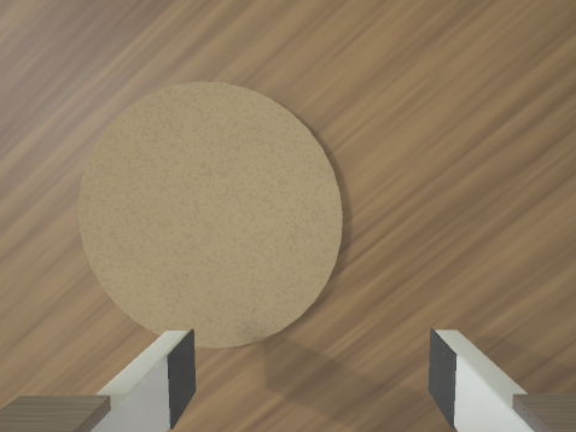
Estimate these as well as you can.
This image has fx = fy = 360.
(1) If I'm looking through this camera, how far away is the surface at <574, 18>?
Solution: about 12.4 cm
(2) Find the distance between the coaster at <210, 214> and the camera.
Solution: about 14.1 cm
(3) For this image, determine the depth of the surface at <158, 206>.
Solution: about 14.4 cm
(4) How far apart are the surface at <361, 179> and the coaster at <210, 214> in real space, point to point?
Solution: about 6.0 cm
